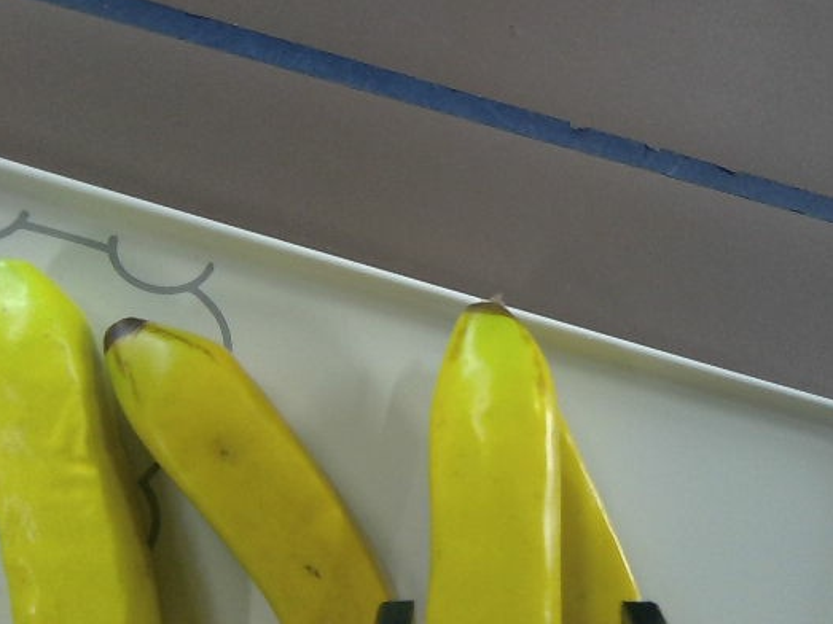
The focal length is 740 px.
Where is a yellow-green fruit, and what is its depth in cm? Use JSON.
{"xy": [494, 444], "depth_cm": 18.4}
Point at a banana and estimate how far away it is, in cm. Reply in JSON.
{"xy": [42, 421], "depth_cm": 18.6}
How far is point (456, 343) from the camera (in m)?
0.20
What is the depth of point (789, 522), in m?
0.27
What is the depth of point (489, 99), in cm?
26.4
